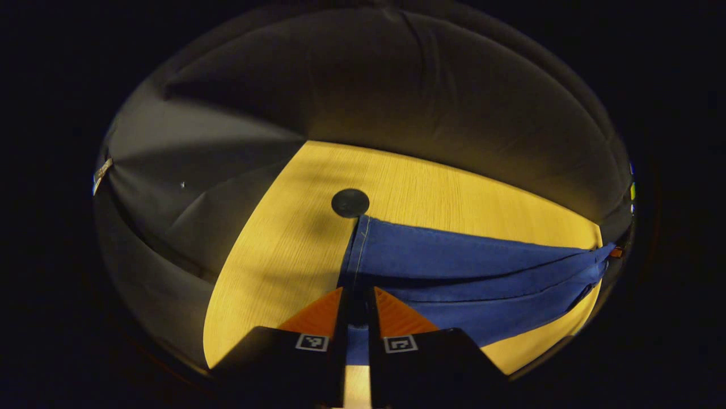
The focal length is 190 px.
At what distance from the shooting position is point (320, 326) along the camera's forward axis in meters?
0.07

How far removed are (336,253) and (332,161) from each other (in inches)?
7.35

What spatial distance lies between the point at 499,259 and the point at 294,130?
1.354 ft

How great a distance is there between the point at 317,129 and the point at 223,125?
18.0 centimetres

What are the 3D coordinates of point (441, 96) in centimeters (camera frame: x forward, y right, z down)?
(14.8, 8.6, -13.7)

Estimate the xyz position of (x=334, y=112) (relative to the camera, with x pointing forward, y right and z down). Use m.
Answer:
(0.217, -0.038, -0.150)

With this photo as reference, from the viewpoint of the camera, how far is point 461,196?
29.4 centimetres

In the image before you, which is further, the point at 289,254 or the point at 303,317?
the point at 289,254

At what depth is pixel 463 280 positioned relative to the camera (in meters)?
0.20

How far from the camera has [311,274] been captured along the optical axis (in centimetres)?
21.8

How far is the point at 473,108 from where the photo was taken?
0.15 meters

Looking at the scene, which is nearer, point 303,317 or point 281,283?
point 303,317

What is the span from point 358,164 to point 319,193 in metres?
0.09

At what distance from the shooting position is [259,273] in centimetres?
21.4

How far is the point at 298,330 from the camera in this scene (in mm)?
68

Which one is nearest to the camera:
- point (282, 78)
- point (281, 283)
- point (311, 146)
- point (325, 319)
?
point (325, 319)

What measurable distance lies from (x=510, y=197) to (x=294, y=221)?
0.43m

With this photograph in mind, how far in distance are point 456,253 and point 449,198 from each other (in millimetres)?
119

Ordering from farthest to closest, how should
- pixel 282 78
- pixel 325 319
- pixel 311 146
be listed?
pixel 311 146, pixel 282 78, pixel 325 319

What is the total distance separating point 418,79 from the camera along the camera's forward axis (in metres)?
0.14

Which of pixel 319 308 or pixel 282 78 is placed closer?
pixel 319 308

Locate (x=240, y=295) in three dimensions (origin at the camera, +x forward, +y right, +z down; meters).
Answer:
(0.191, -0.179, 0.146)

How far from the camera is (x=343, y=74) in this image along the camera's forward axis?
147 mm
